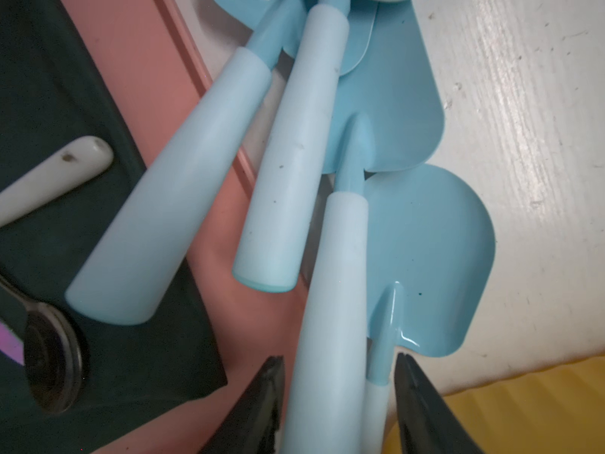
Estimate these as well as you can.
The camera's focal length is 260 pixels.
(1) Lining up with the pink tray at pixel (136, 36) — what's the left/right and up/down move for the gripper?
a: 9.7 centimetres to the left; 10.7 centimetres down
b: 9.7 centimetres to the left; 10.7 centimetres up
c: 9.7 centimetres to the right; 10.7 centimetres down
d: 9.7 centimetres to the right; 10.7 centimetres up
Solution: b
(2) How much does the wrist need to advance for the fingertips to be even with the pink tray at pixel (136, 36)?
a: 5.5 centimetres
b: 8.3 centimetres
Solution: b
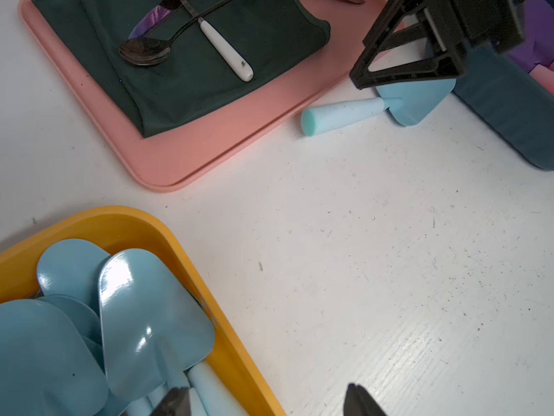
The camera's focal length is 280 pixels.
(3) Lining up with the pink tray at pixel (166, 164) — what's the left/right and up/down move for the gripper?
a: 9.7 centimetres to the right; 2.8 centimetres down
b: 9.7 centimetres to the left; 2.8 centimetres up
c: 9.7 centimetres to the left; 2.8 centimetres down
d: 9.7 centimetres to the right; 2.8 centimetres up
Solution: b
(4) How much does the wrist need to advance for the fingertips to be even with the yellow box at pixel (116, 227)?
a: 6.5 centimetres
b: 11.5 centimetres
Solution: b
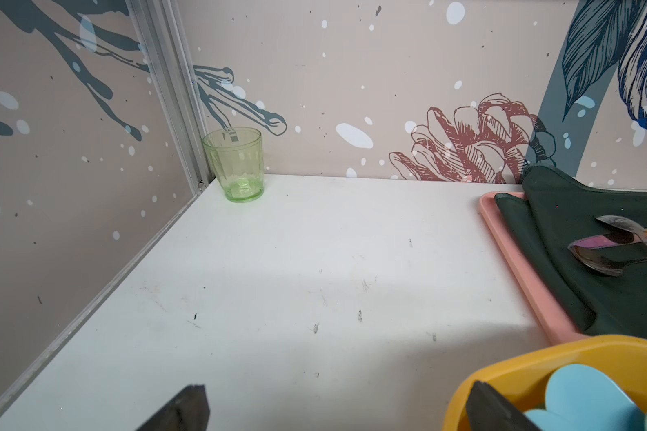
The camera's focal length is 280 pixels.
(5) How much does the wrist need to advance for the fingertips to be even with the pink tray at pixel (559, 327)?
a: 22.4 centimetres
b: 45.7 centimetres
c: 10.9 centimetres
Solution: c
